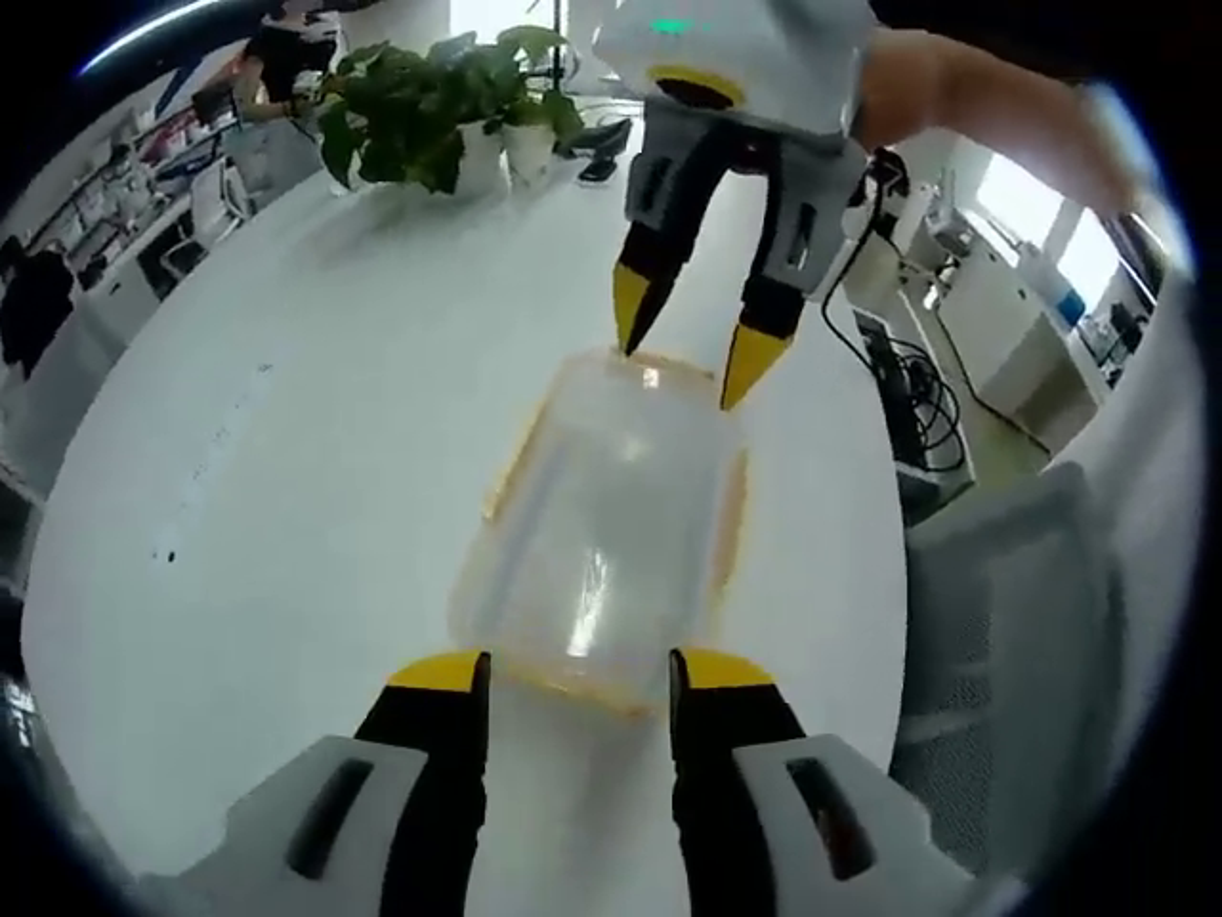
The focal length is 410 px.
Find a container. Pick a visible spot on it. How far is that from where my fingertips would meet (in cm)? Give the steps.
Where the fingertips would meet: pixel (590, 618), depth ≈ 12.4 cm
Container: pixel (600, 562), depth ≈ 23.3 cm
Ahead = object depth - fingertip depth = 23.3 - 12.4 = 10.9 cm
Right of the fingertips ≈ 0.4 cm
Down from the fingertips ≈ 0.8 cm
Total distance = sqrt(ahead^2 + right^2 + down^2) = sqrt(10.9^2 + 0.4^2 + 0.8^2) = 10.9 cm
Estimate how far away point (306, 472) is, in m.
0.25
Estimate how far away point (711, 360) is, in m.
0.33
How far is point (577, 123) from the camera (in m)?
0.43
